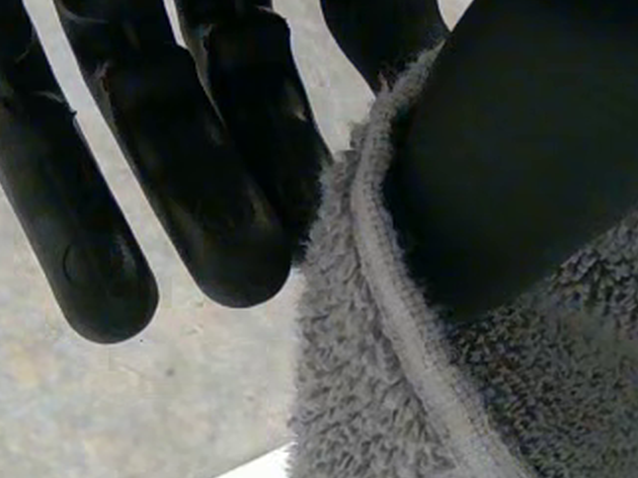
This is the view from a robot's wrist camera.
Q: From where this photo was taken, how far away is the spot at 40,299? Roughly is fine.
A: 63 centimeters
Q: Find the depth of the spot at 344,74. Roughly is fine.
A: 68 centimeters
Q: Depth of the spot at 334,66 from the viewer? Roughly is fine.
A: 68 centimeters
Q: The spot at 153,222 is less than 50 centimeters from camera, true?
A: no
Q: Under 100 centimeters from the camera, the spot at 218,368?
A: yes
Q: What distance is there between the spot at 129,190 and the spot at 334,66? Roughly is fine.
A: 20 centimeters
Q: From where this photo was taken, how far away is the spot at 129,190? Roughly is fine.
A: 64 centimeters
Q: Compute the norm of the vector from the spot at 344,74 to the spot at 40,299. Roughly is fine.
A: 32 centimeters
